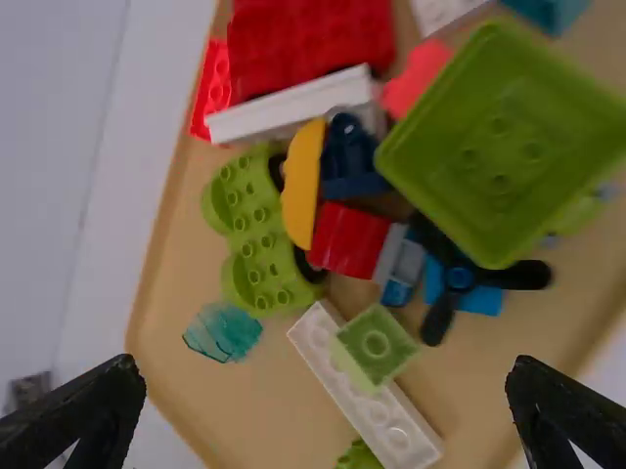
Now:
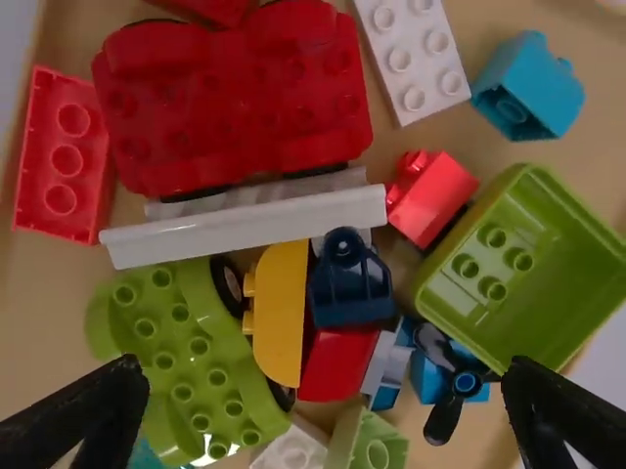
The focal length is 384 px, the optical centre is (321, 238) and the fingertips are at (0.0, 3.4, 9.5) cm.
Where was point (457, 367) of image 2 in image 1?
[449, 260]
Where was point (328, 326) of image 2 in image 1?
[333, 199]
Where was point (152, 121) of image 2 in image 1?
[248, 51]
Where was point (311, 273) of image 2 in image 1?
[323, 152]
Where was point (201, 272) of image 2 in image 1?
[264, 157]
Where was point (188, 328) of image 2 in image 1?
[254, 200]
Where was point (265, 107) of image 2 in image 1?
[314, 30]
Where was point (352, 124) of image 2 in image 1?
[368, 34]
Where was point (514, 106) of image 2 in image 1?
out of view
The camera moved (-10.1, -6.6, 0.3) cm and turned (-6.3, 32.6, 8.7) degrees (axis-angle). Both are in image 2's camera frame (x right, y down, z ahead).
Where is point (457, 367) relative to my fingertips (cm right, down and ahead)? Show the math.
Match in image 1: (449, 260)
Lens distortion: small
Without the rotation = (449, 260) rotated by (6.3, -32.6, -8.7) degrees = (223, 214)
Parallax in x = 223 - 457 = -234 px
Pixels from centre = 223 - 321 = -98 px
Depth = (focal length * move right - pixels from centre * move ahead) / parallax = (384 * (-10.1) - (-98) * 0.3) / (-234) = (-3878.4 - (-29.4)) / (-234) = -3849 / (-234) = 16.4 cm
Right of the camera = (x - centre x) * depth / focal length = (457 - 321) * 16.4 / 384 = 5.8 cm
Down from the camera = (y - centre y) * depth / focal length = (367 - 238) * 16.4 / 384 = 5.5 cm
Offset = (right, down, depth) - fingertips = (5.8, 5.5, 16.4) - (0.0, 3.4, 9.5) = (5.8, 2.1, 6.9) cm
Would the fingertips close on that exact spot? no
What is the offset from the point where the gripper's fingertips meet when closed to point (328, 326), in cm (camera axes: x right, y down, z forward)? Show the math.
Match in image 1: (333, 199)
Lens distortion: small
Without the rotation = (333, 199) rotated by (6.3, -32.6, -8.7) degrees = (79, 162)
Parallax in x = 79 - 328 = -249 px
Pixels from centre = 79 - 321 = -242 px
Depth = (focal length * move right - pixels from centre * move ahead) / parallax = (384 * (-10.1) - (-242) * 0.3) / (-249) = (-3878.4 - (-72.6)) / (-249) = -3805.8 / (-249) = 15.3 cm
Right of the camera = (x - centre x) * depth / focal length = (328 - 321) * 15.3 / 384 = 0.3 cm
Down from the camera = (y - centre y) * depth / focal length = (326 - 238) * 15.3 / 384 = 3.5 cm
Offset = (right, down, depth) - fingertips = (0.3, 3.5, 15.3) - (0.0, 3.4, 9.5) = (0.3, 0.1, 5.8) cm
Would the fingertips close on that exact spot? no
